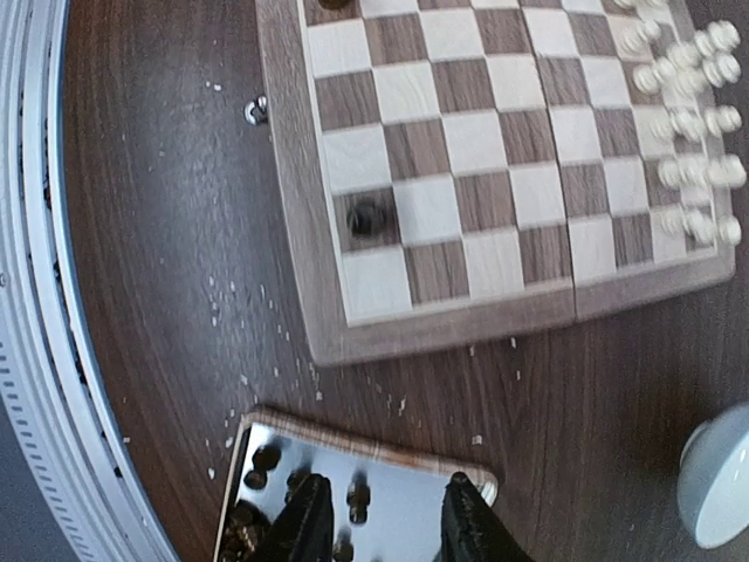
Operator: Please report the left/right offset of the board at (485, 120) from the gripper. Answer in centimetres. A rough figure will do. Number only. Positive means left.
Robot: -5
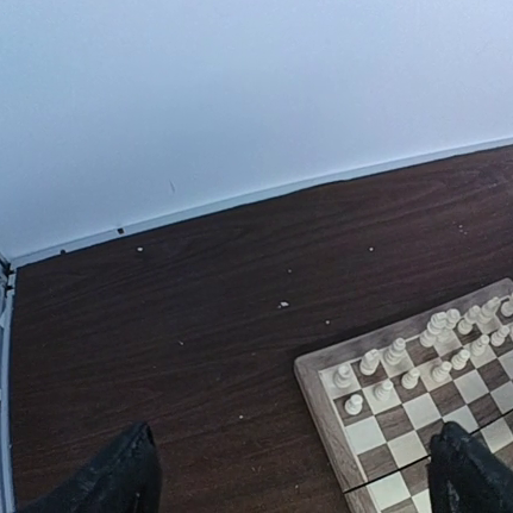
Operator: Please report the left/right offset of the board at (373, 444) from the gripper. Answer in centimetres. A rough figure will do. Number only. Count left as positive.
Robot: -7
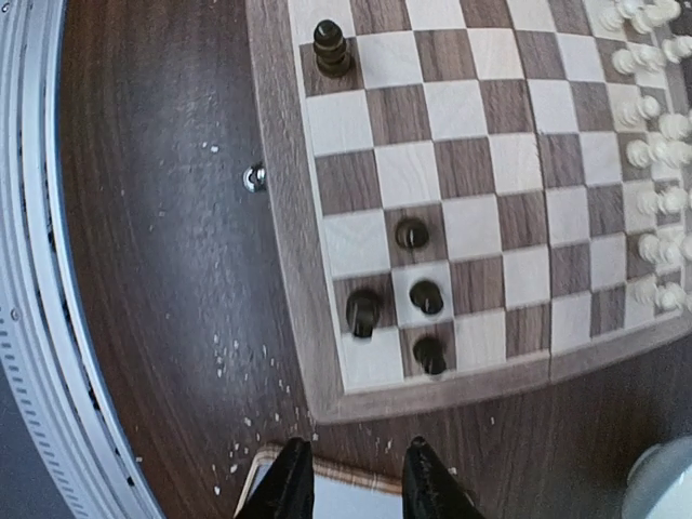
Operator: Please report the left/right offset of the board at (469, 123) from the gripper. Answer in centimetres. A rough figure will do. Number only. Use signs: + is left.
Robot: -6
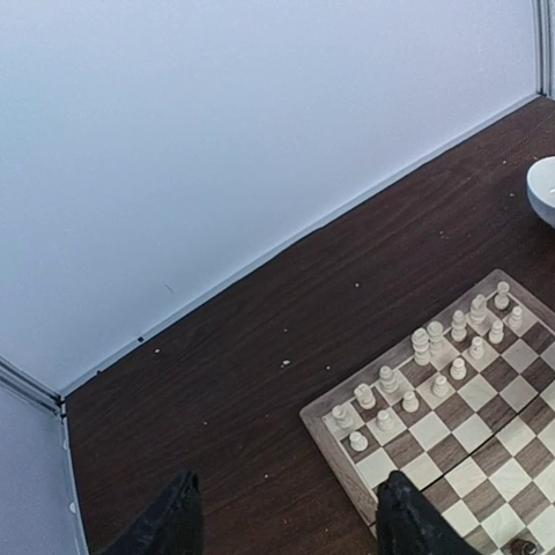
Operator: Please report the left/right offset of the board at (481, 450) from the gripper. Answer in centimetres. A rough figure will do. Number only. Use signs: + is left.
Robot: -18
